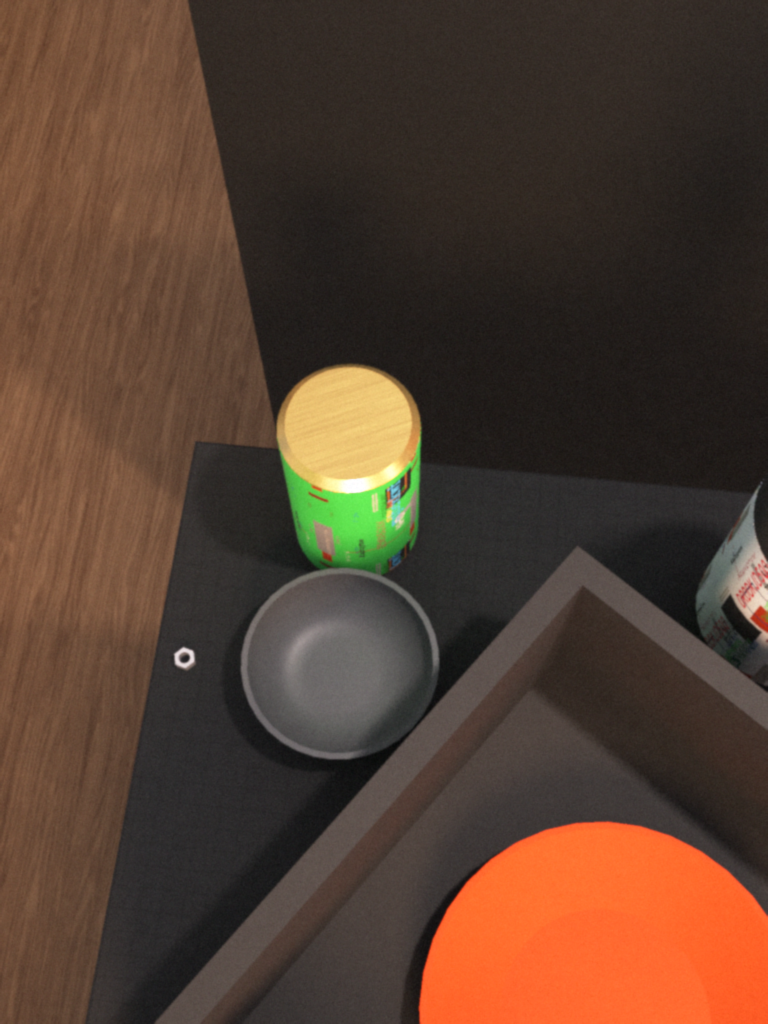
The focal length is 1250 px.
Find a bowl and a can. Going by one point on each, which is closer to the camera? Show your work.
Bowl: at (340, 663), depth ≈ 64.7 cm
Can: at (352, 467), depth ≈ 56.1 cm
Comparison: 56.1 < 64.7
Closer to the camera: can
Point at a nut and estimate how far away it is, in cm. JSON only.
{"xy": [183, 653], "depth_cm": 65.1}
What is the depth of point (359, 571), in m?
0.640
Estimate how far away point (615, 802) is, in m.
0.616
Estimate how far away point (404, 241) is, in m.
0.803
